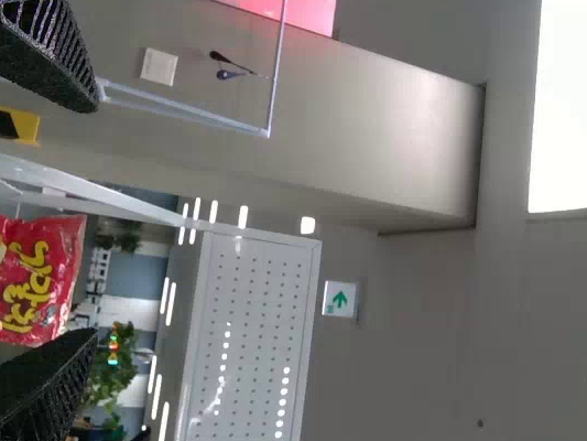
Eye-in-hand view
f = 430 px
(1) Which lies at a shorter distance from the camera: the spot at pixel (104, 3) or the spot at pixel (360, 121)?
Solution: spot at pixel (104, 3)
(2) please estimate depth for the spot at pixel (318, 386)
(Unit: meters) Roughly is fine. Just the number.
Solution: 3.0
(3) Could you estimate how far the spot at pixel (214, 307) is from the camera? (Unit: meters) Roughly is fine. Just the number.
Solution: 0.6
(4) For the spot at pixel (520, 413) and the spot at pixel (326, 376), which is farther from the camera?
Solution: spot at pixel (326, 376)
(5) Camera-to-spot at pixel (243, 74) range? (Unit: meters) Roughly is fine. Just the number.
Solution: 1.7
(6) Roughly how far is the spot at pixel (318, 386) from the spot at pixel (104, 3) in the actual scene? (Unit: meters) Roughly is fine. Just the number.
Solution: 2.6
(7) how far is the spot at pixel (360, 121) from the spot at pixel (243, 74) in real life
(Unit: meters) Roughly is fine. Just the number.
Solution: 0.5
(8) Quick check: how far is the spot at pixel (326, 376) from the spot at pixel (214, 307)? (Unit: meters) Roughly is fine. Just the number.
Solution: 2.5
